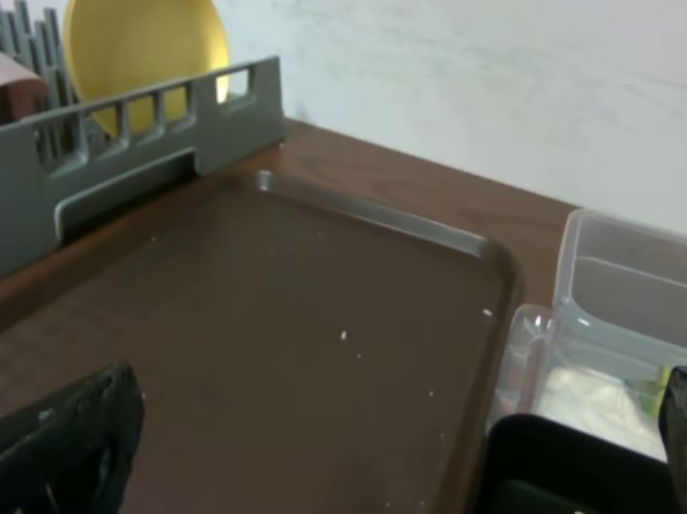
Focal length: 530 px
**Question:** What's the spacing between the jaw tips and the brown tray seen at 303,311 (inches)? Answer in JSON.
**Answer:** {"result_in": 11.5}

